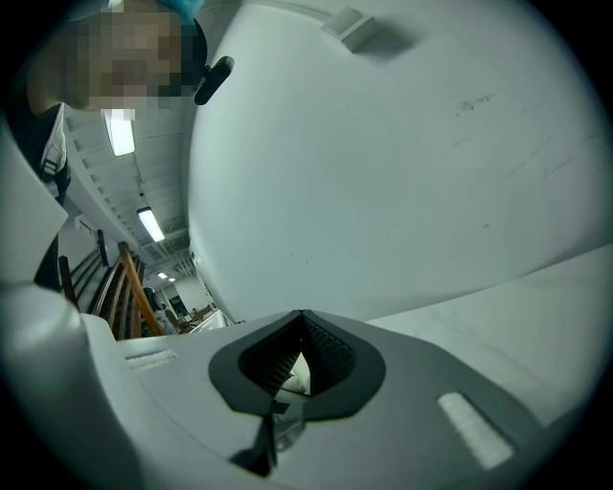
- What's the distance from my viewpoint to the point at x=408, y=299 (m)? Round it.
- 0.27 m
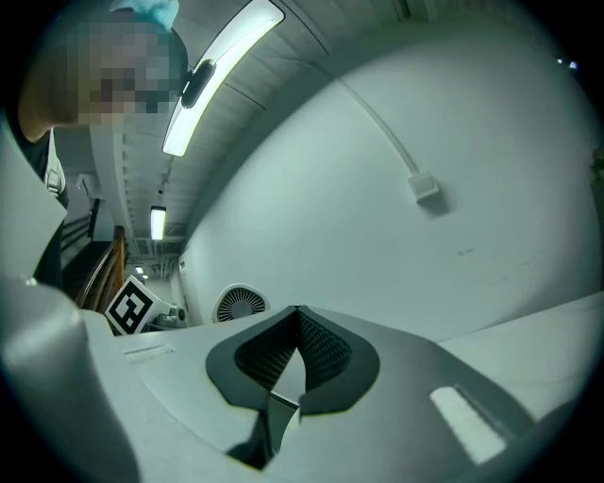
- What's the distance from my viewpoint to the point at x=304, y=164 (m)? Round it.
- 0.70 m
